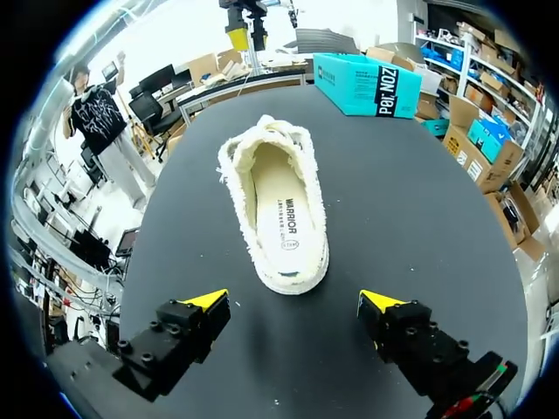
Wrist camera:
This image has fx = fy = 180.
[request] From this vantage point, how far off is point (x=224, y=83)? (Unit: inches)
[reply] Approx. 38.8in.
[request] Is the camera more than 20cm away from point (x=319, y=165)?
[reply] Yes.
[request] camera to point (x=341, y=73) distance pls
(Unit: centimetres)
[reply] Approx. 31.3cm.
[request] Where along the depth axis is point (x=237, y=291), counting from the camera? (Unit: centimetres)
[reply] Approx. 18.5cm.
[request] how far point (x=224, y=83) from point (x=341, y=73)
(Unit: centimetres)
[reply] Approx. 113.1cm.
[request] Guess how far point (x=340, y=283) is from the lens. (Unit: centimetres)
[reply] Approx. 17.9cm.
